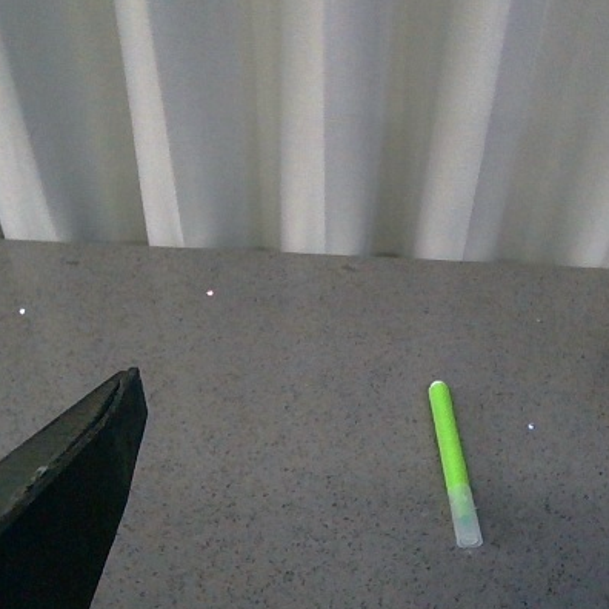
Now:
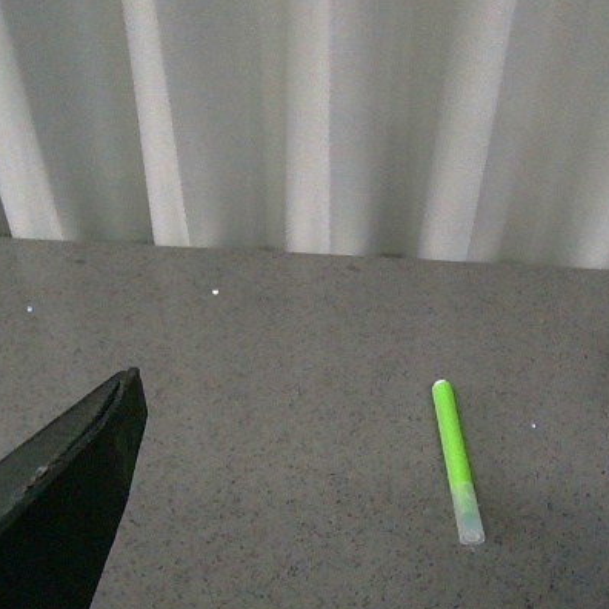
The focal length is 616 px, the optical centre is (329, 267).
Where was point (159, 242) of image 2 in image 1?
[153, 243]
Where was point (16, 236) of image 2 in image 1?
[8, 237]
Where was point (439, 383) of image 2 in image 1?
[435, 384]
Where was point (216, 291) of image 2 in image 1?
[210, 292]
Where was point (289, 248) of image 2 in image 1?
[285, 248]
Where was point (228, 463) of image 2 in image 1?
[223, 467]
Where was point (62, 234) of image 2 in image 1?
[55, 235]
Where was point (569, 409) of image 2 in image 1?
[567, 410]
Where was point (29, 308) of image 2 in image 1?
[22, 310]
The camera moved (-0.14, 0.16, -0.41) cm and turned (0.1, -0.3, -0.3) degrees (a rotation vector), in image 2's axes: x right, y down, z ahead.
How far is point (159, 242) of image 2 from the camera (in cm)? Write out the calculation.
Match in image 1: (153, 243)
Lens distortion: small
With the camera's turn undone = (153, 243) rotated by (-0.1, 0.3, 0.3) degrees = (157, 243)
Disparity in x = 157 - 159 = -2 px, too small to triangulate
Depth by eye ~ 67.5 cm
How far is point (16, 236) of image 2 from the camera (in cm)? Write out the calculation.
Match in image 1: (8, 237)
Lens distortion: small
With the camera's turn undone = (8, 237) rotated by (-0.1, 0.3, 0.3) degrees = (12, 236)
Disparity in x = 12 - 16 = -4 px, too small to triangulate
Depth by eye ~ 68.2 cm
